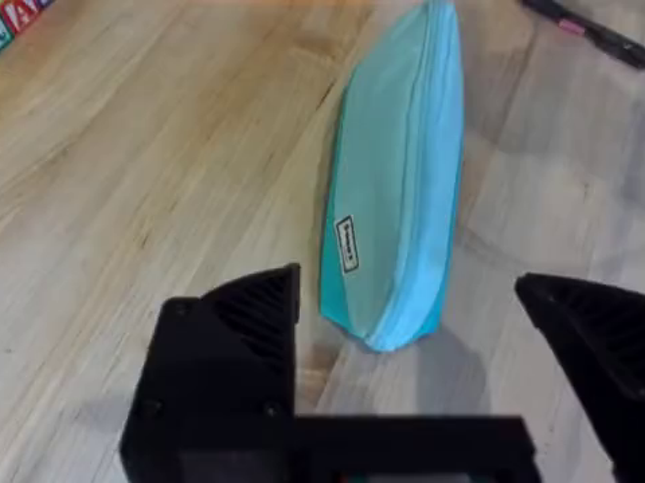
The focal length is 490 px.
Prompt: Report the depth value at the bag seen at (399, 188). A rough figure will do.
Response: 0.26 meters

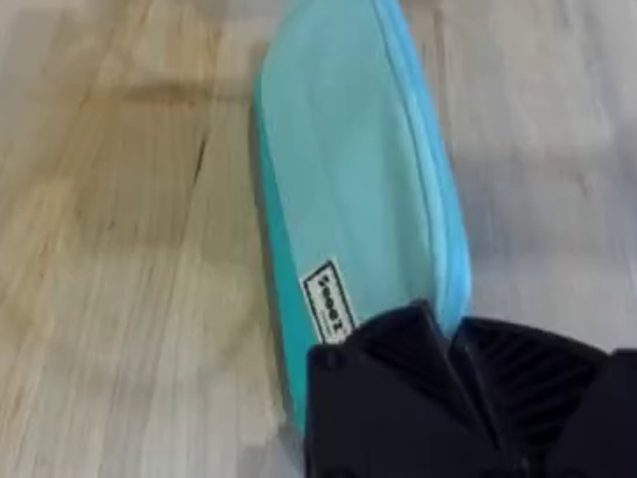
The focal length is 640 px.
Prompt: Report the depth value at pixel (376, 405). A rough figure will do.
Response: 0.13 meters

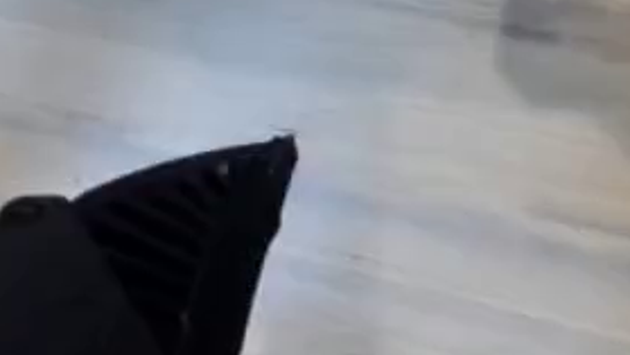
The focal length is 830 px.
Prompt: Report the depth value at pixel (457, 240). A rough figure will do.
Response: 0.43 meters

